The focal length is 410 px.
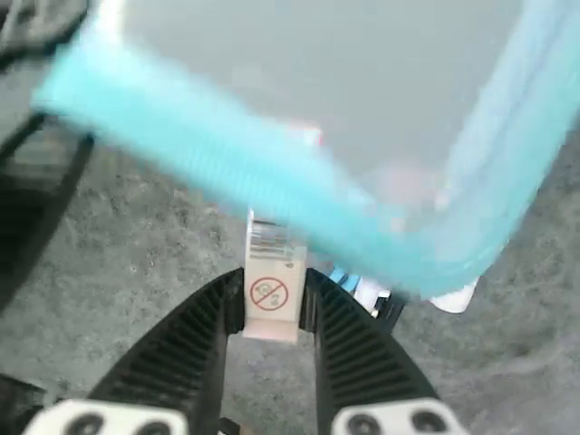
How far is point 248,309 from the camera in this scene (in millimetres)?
120

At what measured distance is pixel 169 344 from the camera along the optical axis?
9.2cm

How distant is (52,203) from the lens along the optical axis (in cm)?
9.5

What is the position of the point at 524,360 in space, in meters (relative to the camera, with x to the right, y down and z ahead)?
(0.128, 0.081, 0.232)

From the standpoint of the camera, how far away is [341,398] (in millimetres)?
81

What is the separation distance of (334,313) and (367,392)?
0.028 m

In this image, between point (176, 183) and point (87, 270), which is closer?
point (176, 183)

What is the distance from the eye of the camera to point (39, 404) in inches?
9.82

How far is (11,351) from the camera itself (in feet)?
0.772

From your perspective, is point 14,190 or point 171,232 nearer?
point 14,190

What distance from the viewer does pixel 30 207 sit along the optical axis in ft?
0.307

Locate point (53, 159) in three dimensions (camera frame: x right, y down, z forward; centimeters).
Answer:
(-5.7, -1.4, 9.6)

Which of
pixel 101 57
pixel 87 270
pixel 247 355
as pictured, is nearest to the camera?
pixel 101 57

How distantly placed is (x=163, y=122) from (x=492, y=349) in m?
0.217

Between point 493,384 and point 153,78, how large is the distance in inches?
9.62

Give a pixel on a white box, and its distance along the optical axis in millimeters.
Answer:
(271, 317), 121 millimeters

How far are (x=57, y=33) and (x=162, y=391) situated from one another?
6.24 inches

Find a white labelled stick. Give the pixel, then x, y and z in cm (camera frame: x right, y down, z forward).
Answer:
(271,294), at (-0.8, 2.2, 11.9)

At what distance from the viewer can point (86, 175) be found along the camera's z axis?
0.193m
